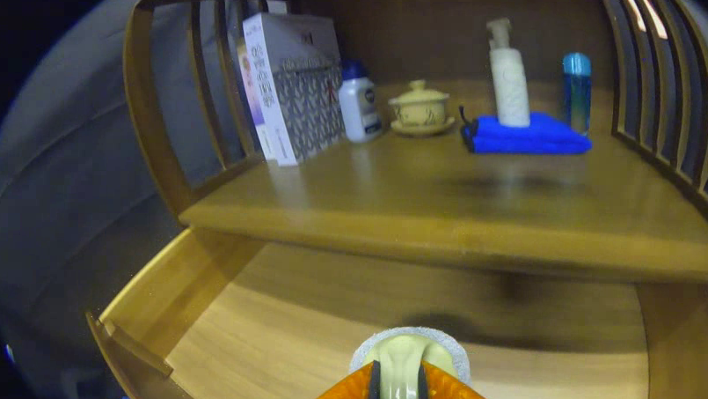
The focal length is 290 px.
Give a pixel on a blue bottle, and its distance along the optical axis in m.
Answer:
(576, 89), 0.253 m

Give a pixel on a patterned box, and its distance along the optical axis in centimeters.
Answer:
[292, 84], 34.2 centimeters

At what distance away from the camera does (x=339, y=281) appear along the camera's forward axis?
12.20 inches

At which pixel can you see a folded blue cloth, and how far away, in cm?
(529, 136), 27.1 cm

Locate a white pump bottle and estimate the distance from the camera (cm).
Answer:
(509, 80), 30.4 cm

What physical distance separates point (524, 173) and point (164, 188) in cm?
38.7

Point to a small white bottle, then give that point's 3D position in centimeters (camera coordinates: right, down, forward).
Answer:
(360, 102), at (0.4, -14.9, 36.6)

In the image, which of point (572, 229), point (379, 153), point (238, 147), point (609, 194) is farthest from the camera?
point (238, 147)

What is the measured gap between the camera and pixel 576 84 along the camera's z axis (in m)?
0.249

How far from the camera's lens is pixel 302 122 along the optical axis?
1.205 ft

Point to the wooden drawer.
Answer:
[177,296]

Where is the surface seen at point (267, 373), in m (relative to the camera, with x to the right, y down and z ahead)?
(-0.090, 0.180, 0.217)

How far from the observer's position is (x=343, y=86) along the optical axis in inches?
14.32

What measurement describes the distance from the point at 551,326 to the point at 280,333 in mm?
265

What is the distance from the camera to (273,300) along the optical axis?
1.006ft

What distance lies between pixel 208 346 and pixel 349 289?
0.187m

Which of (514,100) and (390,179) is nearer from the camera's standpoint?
(390,179)

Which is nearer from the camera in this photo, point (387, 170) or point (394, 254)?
point (394, 254)

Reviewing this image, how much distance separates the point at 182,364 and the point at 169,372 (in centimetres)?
2.4

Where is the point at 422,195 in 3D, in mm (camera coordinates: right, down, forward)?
(54, -5, 224)

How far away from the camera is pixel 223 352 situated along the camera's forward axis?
0.814ft

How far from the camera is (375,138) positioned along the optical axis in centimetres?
40.4

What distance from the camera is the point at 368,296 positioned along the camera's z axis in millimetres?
279
